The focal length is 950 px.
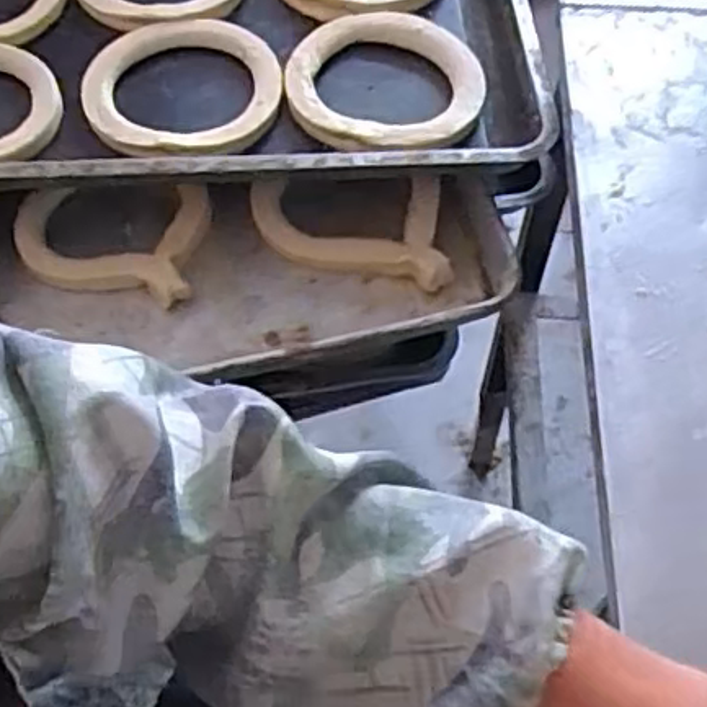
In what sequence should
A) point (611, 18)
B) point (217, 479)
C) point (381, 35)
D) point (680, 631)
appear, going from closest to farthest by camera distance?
point (217, 479)
point (680, 631)
point (611, 18)
point (381, 35)

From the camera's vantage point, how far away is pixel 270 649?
377 mm

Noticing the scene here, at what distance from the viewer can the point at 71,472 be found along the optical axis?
328 millimetres

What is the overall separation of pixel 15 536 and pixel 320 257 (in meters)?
0.472

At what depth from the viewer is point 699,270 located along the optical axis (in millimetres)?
623

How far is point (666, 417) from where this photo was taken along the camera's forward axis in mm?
561

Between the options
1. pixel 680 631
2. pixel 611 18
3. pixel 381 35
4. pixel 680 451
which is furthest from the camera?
pixel 381 35

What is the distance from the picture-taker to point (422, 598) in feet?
1.256

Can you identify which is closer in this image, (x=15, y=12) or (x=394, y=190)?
(x=394, y=190)

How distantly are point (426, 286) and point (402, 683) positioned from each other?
0.404 metres

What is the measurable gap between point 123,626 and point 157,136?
1.593 feet

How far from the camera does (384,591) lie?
38.0 cm

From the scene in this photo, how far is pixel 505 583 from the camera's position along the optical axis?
39.6cm

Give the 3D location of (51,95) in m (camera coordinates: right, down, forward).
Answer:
(-0.259, -0.221, 0.786)

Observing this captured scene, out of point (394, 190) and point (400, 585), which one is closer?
point (400, 585)

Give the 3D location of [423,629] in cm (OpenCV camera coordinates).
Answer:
(2.7, 10.6, 38.6)

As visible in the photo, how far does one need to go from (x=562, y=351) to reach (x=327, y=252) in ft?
2.884

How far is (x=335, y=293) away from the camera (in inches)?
29.66

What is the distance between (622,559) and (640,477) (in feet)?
0.157

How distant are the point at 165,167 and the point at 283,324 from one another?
0.150m

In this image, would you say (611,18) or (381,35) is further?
(381,35)

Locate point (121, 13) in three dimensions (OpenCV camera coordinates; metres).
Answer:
(-0.221, -0.323, 0.869)

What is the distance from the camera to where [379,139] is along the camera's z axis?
0.747 metres
